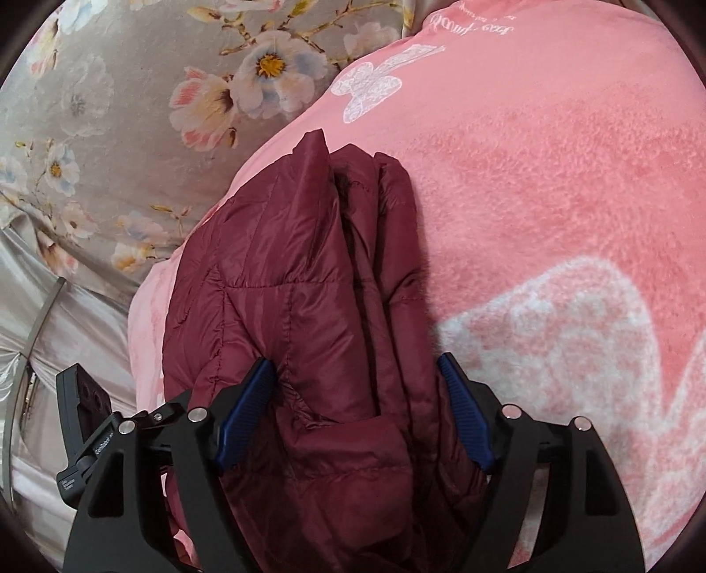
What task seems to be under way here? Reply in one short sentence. A gripper is handling a quilted maroon garment on a bed.
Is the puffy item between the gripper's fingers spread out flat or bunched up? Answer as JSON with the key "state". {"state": "bunched up"}
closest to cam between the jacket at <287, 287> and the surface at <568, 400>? the surface at <568, 400>
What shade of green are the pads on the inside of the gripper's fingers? They aren't green; they're blue.
